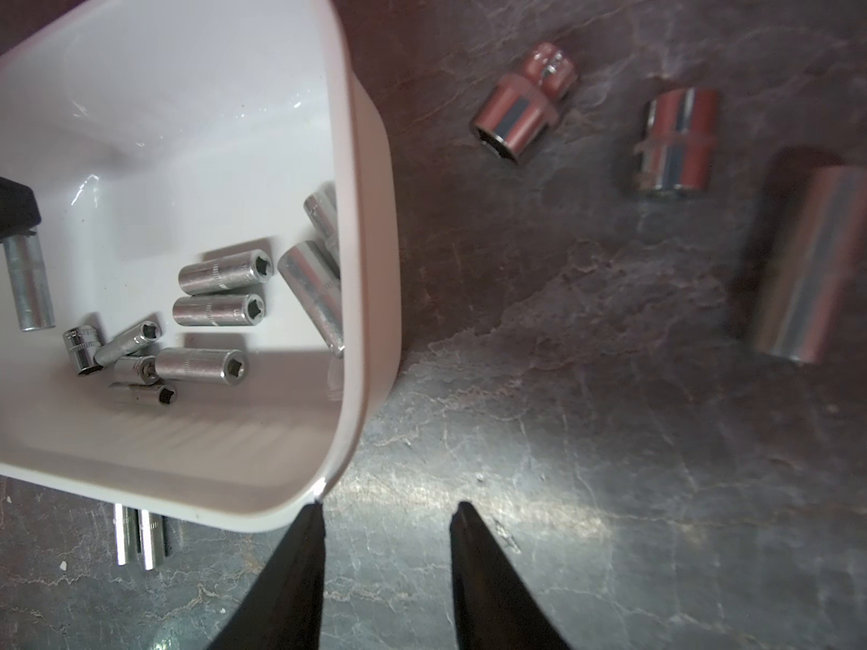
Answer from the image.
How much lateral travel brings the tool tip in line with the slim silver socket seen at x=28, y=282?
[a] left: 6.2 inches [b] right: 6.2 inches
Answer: a
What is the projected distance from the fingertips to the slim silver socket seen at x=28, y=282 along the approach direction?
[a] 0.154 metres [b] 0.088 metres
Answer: b
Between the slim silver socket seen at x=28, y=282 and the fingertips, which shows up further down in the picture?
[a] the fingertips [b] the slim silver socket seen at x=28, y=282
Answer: a
